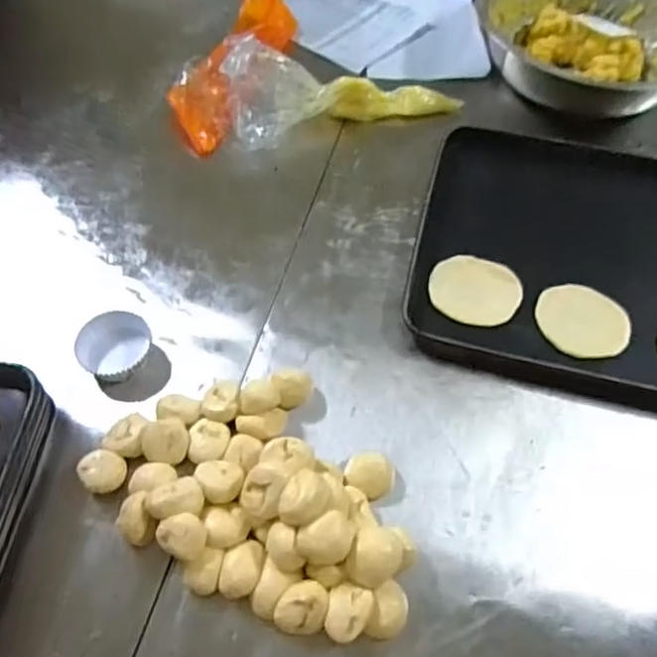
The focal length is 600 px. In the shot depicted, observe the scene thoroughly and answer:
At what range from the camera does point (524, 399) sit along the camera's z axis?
0.70 metres

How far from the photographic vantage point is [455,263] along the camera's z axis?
0.80 m

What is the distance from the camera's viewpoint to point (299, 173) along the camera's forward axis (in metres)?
0.88

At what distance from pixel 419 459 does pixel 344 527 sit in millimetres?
126

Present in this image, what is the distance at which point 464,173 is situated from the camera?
0.92m

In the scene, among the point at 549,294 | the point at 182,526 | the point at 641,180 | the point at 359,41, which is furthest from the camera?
the point at 359,41

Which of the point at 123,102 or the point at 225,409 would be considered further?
the point at 123,102

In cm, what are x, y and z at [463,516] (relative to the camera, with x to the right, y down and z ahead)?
(14.0, 19.4, 61.9)

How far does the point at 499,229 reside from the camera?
3.045 ft

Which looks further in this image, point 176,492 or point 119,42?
point 119,42

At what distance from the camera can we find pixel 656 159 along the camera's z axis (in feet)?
2.99

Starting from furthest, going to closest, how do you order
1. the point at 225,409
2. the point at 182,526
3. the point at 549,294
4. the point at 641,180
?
the point at 641,180 > the point at 549,294 > the point at 225,409 > the point at 182,526

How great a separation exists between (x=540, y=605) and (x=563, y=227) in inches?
22.56

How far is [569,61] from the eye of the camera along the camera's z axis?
1011mm

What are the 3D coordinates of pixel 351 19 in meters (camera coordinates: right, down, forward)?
(0.042, -0.559, 1.087)

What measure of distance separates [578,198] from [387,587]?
65.8 centimetres

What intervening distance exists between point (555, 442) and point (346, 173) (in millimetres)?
476

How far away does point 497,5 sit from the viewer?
1.01 metres

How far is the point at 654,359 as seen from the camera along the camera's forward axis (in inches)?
28.69

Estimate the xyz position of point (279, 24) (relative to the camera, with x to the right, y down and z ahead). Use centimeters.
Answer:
(-8.7, -53.8, 106.2)

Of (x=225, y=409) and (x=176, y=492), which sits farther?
(x=225, y=409)

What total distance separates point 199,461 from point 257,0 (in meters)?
0.85

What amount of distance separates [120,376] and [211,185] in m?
0.34
